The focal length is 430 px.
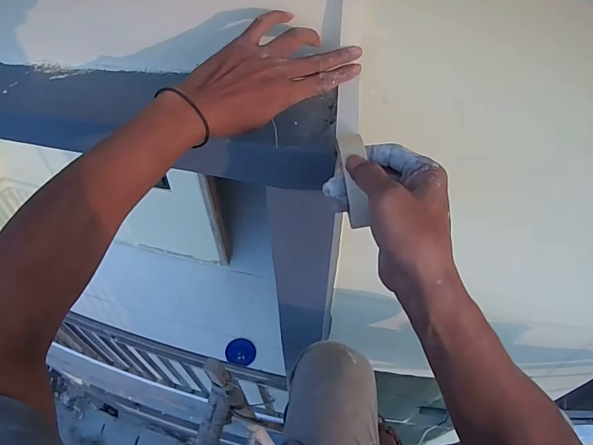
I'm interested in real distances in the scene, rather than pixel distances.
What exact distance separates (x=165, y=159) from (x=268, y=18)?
178 mm

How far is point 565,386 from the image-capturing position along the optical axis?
1.137 meters

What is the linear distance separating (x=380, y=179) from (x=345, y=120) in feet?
0.430

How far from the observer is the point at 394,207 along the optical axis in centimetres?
29.6

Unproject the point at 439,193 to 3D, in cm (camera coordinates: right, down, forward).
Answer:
(10.8, -2.2, 31.0)

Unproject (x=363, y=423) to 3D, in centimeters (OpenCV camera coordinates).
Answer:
(8.7, 27.0, 52.4)

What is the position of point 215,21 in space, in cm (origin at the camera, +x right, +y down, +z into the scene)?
(-9.7, -23.4, 45.4)

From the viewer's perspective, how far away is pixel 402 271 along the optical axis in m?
0.307

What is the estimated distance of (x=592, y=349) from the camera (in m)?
0.891

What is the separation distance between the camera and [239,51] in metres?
0.384

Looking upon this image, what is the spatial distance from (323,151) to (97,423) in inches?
326.46

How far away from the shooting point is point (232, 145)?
45.1 cm

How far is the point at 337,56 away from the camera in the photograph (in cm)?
41.7

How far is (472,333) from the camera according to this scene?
29.3cm

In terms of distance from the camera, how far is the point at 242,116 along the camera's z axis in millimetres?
386

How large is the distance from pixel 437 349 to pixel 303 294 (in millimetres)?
508
